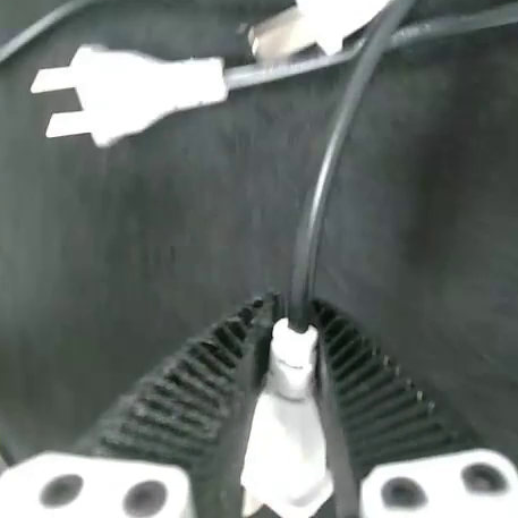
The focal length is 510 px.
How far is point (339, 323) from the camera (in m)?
0.120
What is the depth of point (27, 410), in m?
0.215
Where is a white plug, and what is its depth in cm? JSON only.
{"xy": [128, 90], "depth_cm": 14.5}
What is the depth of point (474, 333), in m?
0.174
